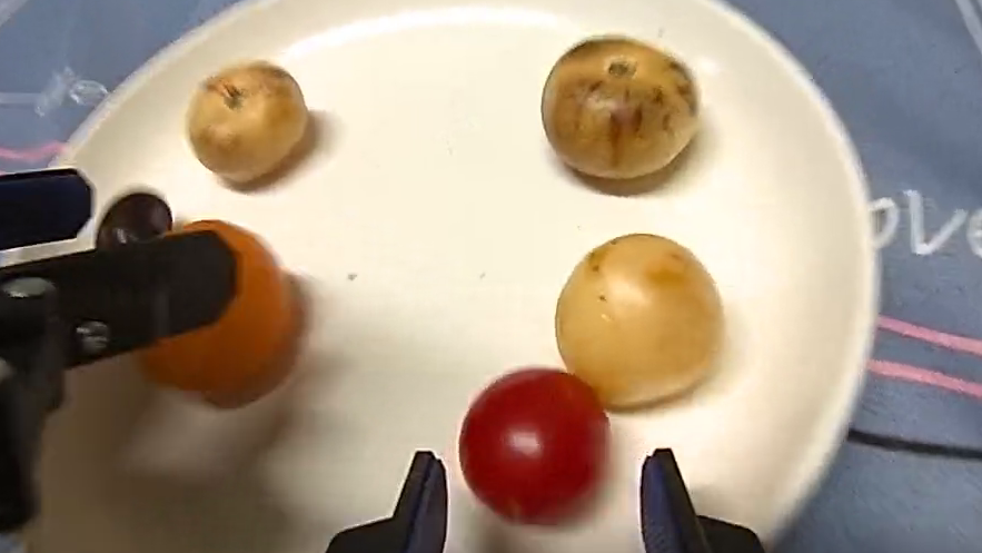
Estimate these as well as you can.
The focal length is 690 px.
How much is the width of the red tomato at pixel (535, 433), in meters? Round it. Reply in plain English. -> About 0.03m, judging by the image.
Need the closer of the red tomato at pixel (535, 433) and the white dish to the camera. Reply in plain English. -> The red tomato is the nearer one.
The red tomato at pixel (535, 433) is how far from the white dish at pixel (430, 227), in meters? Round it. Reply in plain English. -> It comes to 0.09m.
